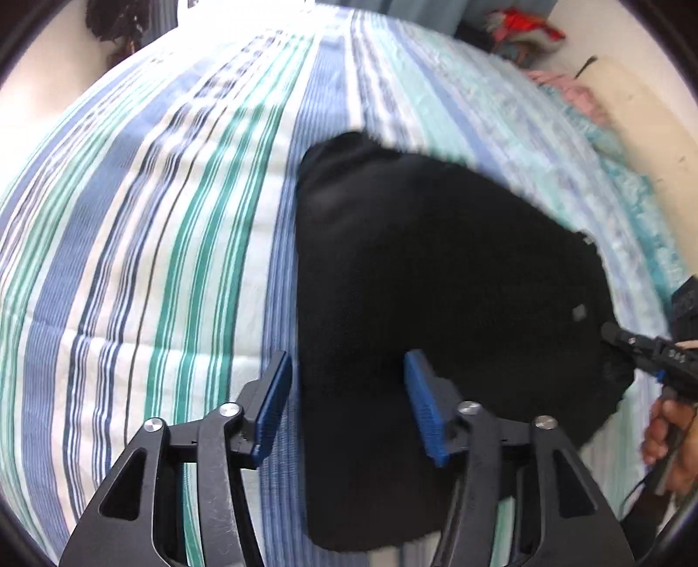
Can the camera see the bed cover right now? yes
Give me the depth of the spot at (365, 449). In centimetres, please. Say it as you would aloud. eleven centimetres
